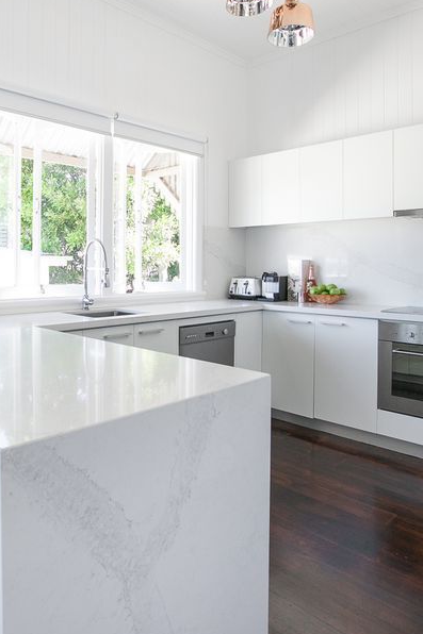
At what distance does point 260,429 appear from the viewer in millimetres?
1343

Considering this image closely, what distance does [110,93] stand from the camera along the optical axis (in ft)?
10.9

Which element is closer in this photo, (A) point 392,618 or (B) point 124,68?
(A) point 392,618

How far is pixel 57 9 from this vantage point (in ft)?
9.67

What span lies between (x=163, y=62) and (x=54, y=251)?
1.72 meters

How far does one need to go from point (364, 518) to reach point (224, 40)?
358 centimetres

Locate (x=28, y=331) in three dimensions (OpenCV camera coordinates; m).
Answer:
(-0.80, 0.06, 2.18)

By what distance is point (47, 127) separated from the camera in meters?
3.06

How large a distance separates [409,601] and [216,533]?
1008 millimetres

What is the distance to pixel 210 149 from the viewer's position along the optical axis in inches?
163

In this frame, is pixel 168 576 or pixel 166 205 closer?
pixel 168 576

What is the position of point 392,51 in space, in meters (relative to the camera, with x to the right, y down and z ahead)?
(1.29, -1.91, 3.60)

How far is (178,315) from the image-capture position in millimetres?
3099

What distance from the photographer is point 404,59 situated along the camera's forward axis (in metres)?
3.55

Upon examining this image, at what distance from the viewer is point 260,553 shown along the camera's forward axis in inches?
54.9

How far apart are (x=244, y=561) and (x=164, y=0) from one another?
3500 mm

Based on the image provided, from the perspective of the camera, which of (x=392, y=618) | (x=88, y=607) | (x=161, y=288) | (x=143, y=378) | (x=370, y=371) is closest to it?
(x=88, y=607)

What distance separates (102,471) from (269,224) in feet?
11.1

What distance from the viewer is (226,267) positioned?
4385mm

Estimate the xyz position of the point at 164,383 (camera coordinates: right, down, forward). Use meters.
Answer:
(-0.12, 0.16, 1.26)

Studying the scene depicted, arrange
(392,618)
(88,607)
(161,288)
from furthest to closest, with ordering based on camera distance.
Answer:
(161,288) > (392,618) > (88,607)

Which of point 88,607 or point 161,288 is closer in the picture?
point 88,607

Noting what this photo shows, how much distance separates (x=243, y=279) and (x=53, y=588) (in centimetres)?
348
